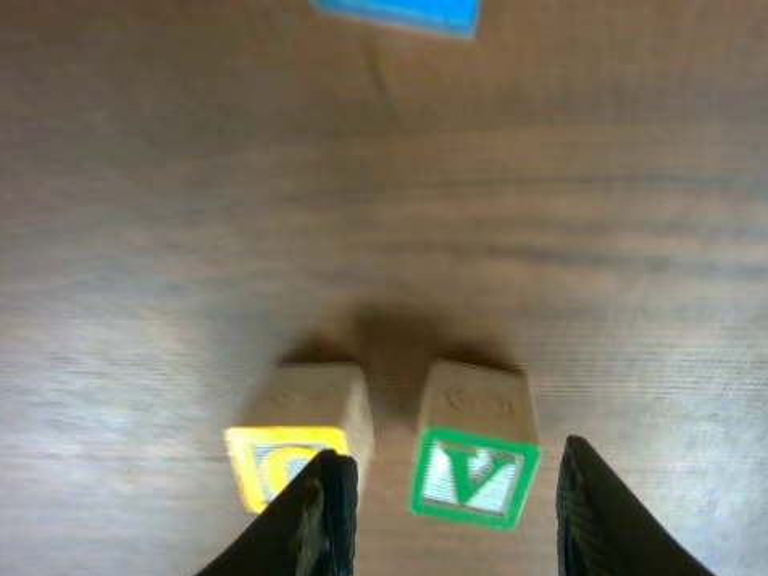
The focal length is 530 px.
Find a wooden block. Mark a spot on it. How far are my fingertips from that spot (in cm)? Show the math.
Where the fingertips would meet: pixel (432, 477), depth ~ 9.5 cm
Wooden block: pixel (478, 457), depth ~ 13.0 cm
Forward = object depth - fingertip depth = 13.0 - 9.5 = 3.5 cm
Right of the fingertips ~ 1.1 cm
Down from the fingertips ~ 0.7 cm
Distance = sqrt(forward**2 + right**2 + down**2) = sqrt(3.5**2 + 1.1**2 + 0.7**2) = 3.7 cm
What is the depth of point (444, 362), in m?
0.154
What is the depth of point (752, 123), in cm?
12.4
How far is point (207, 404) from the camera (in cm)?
16.7
